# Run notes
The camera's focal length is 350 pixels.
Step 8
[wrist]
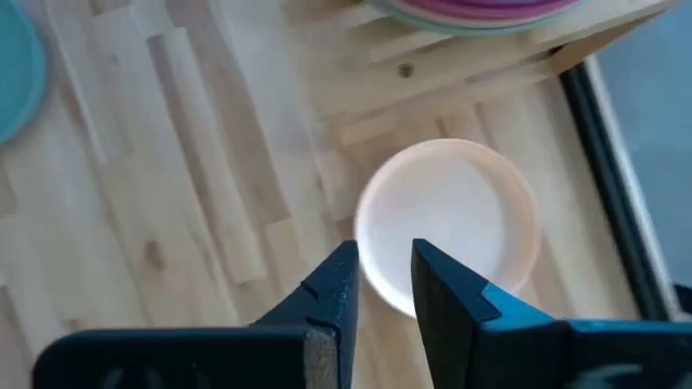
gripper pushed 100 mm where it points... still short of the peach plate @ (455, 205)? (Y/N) Y
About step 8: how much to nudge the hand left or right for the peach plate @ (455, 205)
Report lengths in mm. right: 98 mm
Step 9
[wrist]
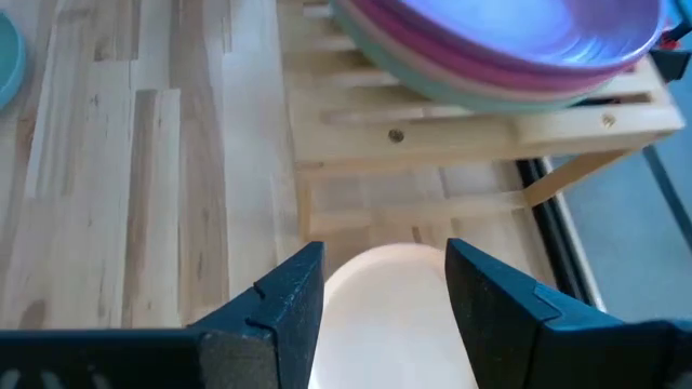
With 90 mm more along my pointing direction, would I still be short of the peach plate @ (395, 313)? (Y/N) Y
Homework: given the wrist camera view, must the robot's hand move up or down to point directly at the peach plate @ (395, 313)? down
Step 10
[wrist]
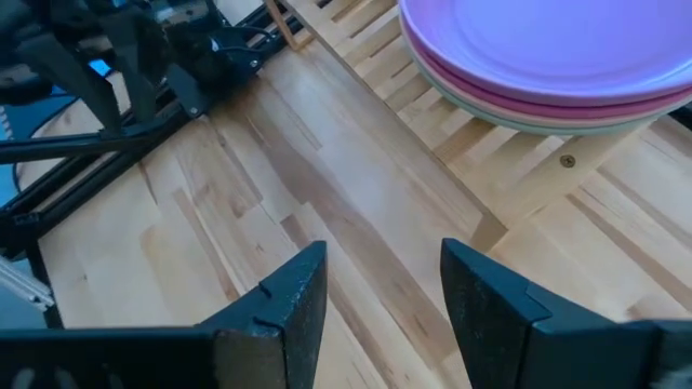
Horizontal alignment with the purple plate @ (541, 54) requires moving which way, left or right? right
